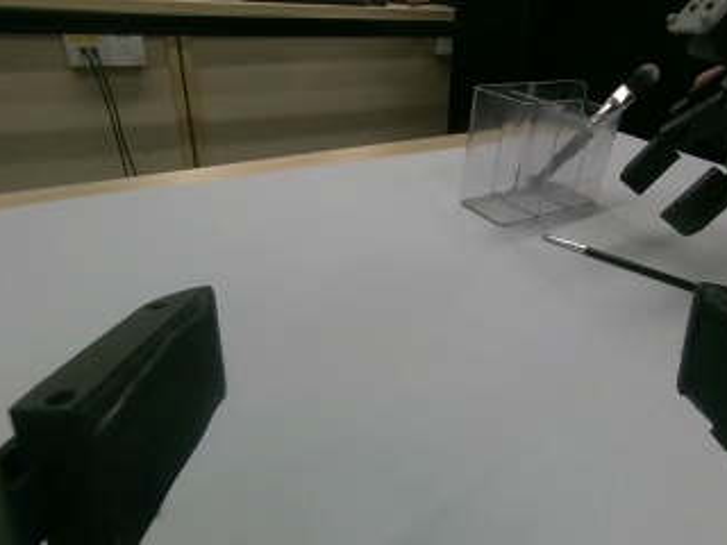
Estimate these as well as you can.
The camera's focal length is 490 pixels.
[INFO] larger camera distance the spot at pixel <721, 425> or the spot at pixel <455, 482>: spot at pixel <455, 482>
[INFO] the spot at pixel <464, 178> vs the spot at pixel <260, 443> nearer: spot at pixel <260, 443>
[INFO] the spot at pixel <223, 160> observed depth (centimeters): 159
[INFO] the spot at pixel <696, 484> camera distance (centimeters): 19
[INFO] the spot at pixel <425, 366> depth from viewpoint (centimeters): 25
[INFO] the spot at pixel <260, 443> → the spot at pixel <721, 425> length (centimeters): 17
